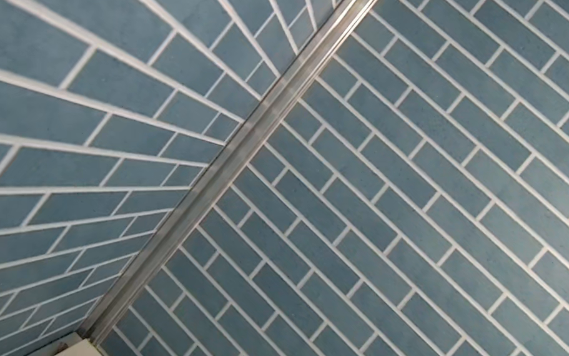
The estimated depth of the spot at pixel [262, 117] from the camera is 604 mm.
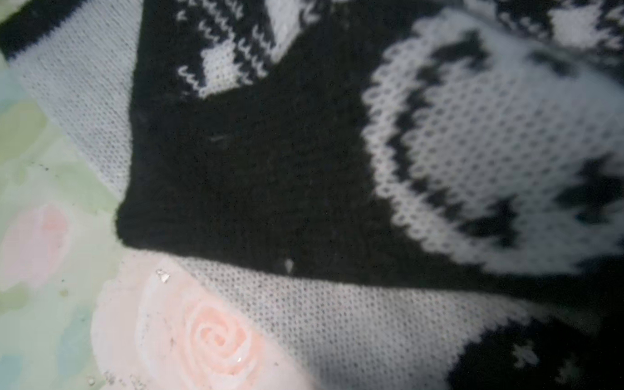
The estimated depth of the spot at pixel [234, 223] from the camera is 114 mm.
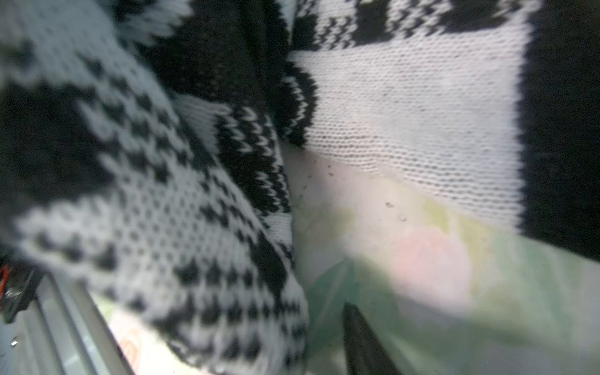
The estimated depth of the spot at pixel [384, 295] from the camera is 91 mm.
